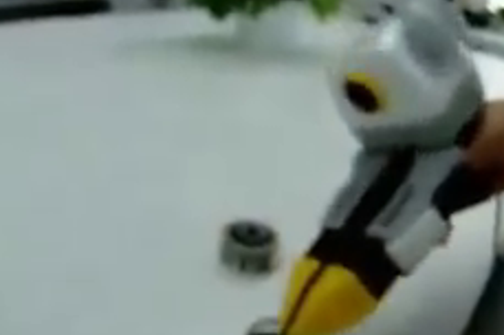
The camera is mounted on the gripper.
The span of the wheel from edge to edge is 4.1 cm.
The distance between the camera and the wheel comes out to 31.9 cm.
